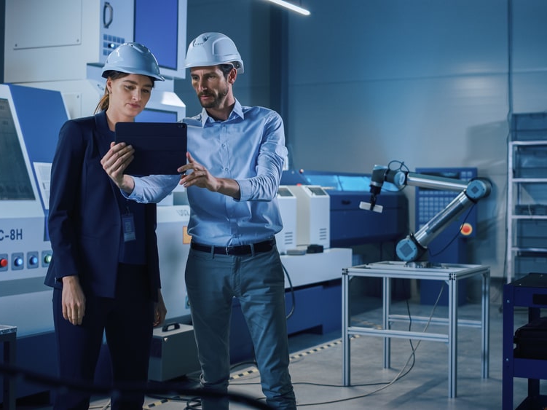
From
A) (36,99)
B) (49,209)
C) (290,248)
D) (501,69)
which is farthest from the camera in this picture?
(501,69)

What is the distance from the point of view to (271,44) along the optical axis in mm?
8462

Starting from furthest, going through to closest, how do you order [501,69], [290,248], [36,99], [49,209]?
[501,69] → [290,248] → [36,99] → [49,209]

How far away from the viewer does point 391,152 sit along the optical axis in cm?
801

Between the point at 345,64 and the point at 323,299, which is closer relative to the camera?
the point at 323,299

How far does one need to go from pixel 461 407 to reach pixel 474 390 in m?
0.38

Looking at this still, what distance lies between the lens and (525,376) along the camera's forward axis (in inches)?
116

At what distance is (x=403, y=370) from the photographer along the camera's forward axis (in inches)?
173

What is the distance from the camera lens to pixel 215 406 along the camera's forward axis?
2.29 metres

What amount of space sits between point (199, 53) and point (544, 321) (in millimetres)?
1980

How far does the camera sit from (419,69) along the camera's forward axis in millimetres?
7816

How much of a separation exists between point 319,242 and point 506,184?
106 inches

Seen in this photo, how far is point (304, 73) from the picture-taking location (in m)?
8.44

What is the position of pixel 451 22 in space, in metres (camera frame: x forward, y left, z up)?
(7.61, -1.90, 1.94)

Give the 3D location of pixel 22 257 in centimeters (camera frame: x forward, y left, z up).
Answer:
(327, 114, -24)

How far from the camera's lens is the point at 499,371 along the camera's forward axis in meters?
4.45

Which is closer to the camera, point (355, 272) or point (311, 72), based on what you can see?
point (355, 272)

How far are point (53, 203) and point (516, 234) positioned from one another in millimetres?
5541

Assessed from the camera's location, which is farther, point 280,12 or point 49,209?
point 280,12

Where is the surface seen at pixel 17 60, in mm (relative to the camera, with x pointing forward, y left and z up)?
(4082, 1446, 816)

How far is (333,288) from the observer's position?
18.8 feet

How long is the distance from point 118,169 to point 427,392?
264 centimetres

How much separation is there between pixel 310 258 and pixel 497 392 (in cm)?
179
